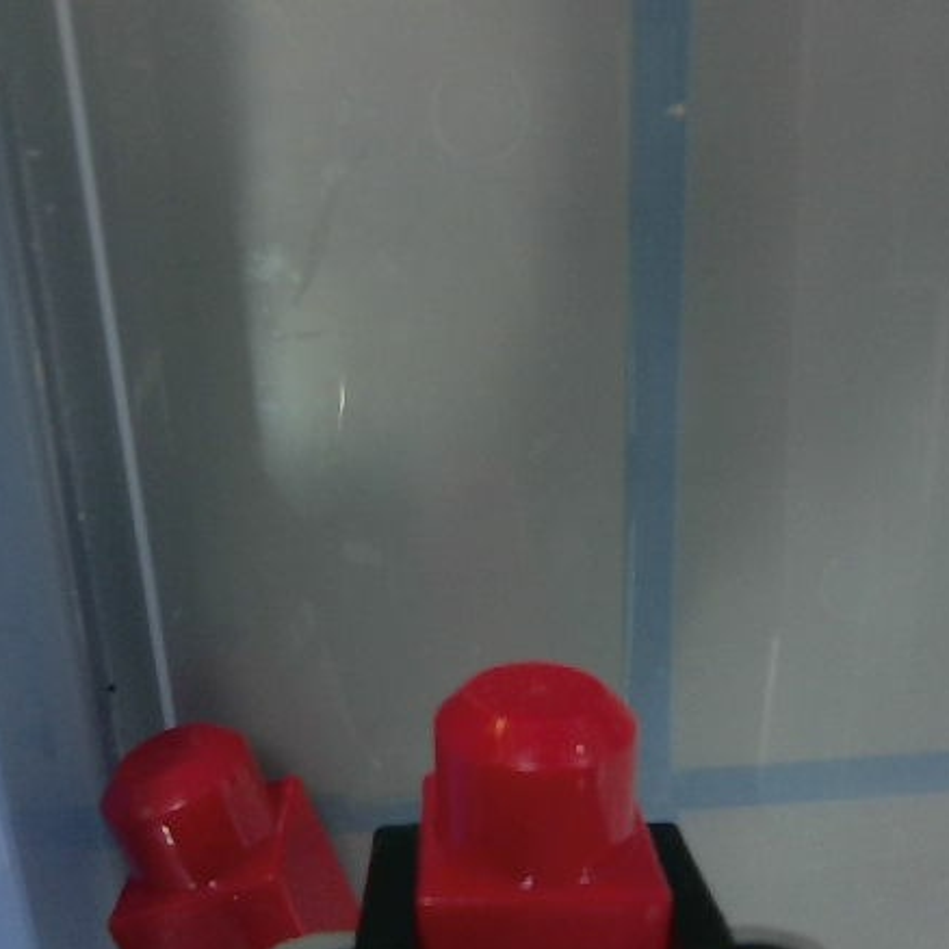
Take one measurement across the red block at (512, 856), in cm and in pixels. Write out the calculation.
Actual span: about 2.9 cm
Edges: (422, 863), (653, 847)
Span in pixels = sqrt((653 - 422)^2 + (863 - 847)^2) = 232 px
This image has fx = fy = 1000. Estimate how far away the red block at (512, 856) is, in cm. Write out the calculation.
Distance = focal length * actual span / span in pixels = 1000 * 2.9 / 232 = 12.5 cm
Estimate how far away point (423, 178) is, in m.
0.171
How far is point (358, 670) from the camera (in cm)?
19.6
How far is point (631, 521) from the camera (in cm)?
19.1
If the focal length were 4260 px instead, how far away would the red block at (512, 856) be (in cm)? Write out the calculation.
Distance = focal length * actual span / span in pixels = 4260 * 2.9 / 232 = 53.2 cm
